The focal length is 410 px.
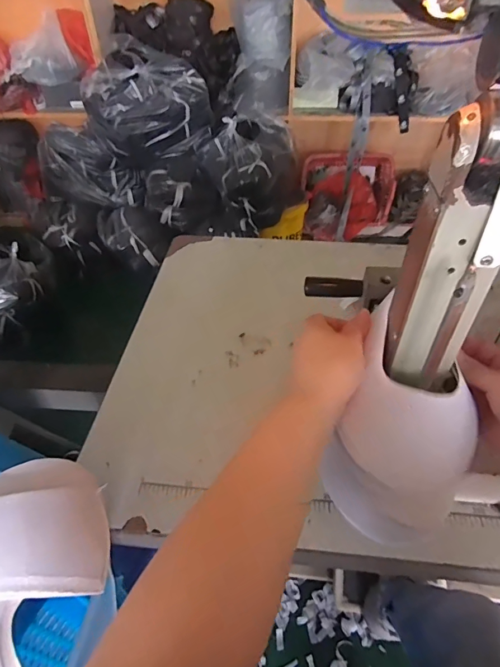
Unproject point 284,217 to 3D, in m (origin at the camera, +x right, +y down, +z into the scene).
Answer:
(0.142, -0.479, 1.693)

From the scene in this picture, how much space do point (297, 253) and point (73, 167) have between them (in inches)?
48.30

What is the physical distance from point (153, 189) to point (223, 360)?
1.284 m

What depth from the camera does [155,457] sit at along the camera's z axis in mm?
464

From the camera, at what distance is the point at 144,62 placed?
4.732 ft

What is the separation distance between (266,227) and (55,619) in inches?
59.53

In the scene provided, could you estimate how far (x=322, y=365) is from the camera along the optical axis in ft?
1.073

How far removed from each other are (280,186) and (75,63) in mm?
922

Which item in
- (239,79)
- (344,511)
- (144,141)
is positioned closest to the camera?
(344,511)

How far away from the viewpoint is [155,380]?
0.525 m

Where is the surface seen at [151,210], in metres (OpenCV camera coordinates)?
(-0.394, -0.492, 1.645)

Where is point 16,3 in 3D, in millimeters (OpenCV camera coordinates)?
(-954, -1349, 1675)

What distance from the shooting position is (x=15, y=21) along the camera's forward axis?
5.625 feet

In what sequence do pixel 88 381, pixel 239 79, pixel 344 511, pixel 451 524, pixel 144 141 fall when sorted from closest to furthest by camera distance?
pixel 344 511 → pixel 451 524 → pixel 88 381 → pixel 144 141 → pixel 239 79

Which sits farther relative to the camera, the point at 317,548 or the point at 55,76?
the point at 55,76

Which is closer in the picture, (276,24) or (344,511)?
(344,511)

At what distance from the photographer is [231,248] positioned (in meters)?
0.744

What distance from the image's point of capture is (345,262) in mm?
733

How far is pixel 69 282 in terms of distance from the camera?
153.2 cm

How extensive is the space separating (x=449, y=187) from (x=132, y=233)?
5.102 ft

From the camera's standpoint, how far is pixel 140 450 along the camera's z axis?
1.524 ft

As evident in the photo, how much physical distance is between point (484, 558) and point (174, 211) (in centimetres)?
152.4
